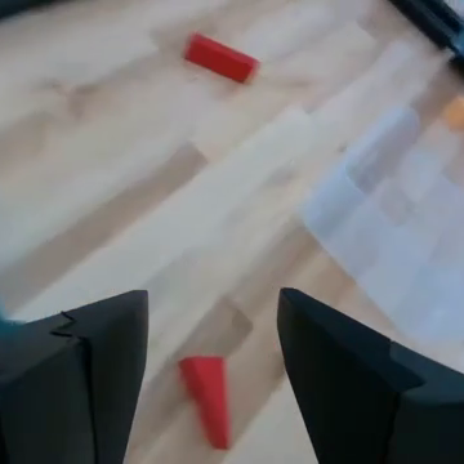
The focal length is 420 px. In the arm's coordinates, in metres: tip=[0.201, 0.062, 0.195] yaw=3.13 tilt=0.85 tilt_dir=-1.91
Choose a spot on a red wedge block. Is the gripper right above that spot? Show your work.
Red wedge block: pixel (203, 367)
Spot straight below the gripper: (90, 385)
Offset right in the picture ≈ 0.071 m
Offset up in the picture ≈ 0.011 m
Picture right, in the arm's axes = (cos(yaw), sin(yaw)) = (cos(3.13), sin(3.13)) = (-1.000, 0.012)
Picture up, in the arm's axes = (-sin(yaw), cos(yaw)) = (-0.012, -1.000)
Move = offset right × picture right + offset up × picture up = 0.071 × (-1.000, 0.012) + 0.011 × (-0.012, -1.000) = (-0.071, -0.010) m
Target = tip + move = (0.201, 0.062) + (-0.071, -0.010) = (0.130, 0.052) m
Distance to move = √((-0.071)² + (-0.010)²) = 0.072 m
Lined up (within 0.02 m)? 0.072 ≥ 0.02, so no
